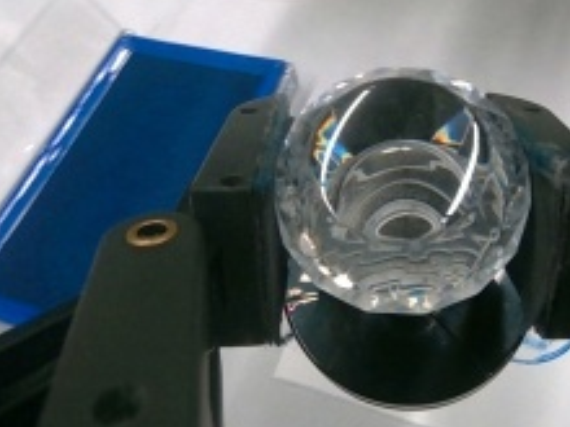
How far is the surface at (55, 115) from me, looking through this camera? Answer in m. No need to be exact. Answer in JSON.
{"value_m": 0.27}

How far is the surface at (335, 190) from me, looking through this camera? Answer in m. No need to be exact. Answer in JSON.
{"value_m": 0.09}

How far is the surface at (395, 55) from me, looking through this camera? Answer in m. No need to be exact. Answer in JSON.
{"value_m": 0.25}

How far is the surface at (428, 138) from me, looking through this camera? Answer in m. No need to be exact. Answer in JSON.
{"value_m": 0.09}

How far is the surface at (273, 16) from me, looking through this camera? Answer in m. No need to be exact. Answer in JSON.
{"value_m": 0.27}

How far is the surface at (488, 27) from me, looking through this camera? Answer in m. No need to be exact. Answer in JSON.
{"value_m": 0.24}

